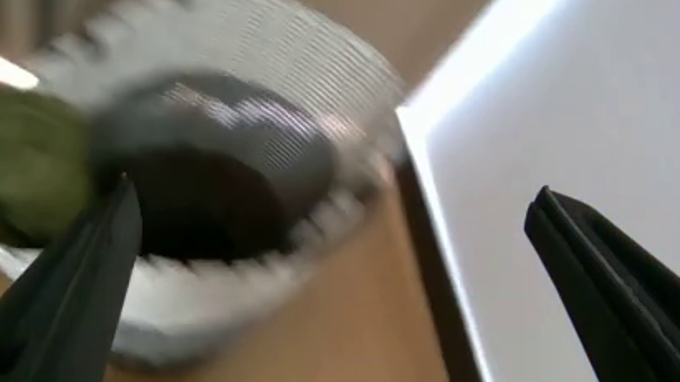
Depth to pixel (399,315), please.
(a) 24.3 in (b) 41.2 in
(b) 41.2 in
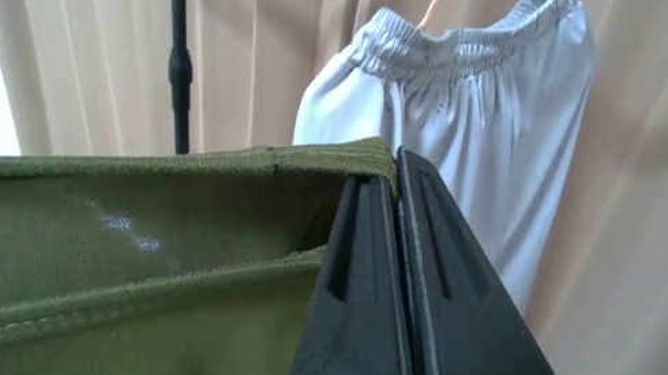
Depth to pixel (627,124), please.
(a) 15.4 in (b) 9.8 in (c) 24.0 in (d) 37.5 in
(c) 24.0 in
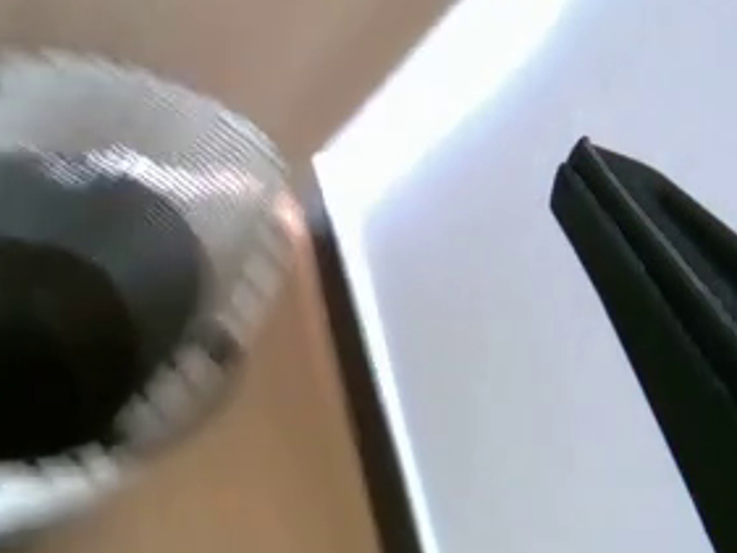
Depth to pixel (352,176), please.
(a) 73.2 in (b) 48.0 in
(b) 48.0 in
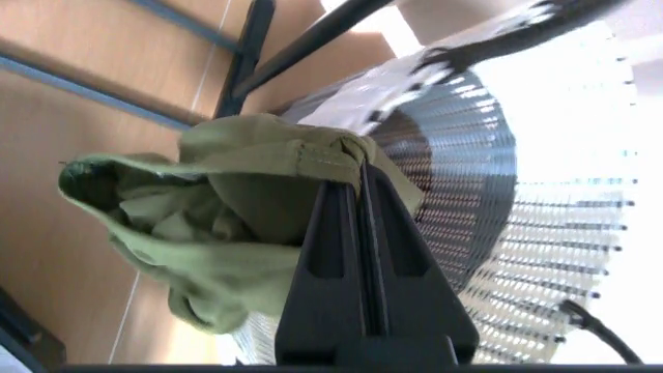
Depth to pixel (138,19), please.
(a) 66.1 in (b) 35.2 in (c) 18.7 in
(c) 18.7 in
